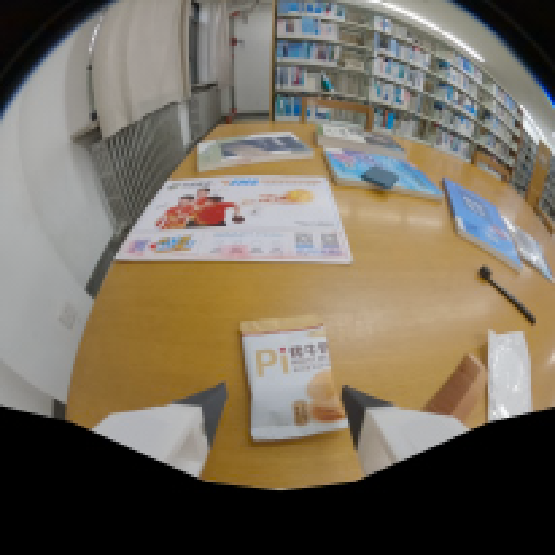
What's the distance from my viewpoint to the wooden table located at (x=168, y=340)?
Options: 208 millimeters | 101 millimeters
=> 208 millimeters
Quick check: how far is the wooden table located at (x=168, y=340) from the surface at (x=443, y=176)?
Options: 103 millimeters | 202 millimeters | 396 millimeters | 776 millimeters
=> 776 millimeters
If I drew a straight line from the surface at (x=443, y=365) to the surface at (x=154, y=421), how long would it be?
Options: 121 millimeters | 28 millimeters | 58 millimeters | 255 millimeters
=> 255 millimeters
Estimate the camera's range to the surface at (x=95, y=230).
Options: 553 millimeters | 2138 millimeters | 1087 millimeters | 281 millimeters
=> 1087 millimeters
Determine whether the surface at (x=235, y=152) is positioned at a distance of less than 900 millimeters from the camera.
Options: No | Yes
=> Yes
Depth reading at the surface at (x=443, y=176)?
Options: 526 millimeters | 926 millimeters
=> 526 millimeters
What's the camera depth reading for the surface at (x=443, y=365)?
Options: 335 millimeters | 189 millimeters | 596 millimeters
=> 189 millimeters
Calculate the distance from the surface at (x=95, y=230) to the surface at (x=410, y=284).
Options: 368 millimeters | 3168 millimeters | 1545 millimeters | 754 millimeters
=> 1545 millimeters
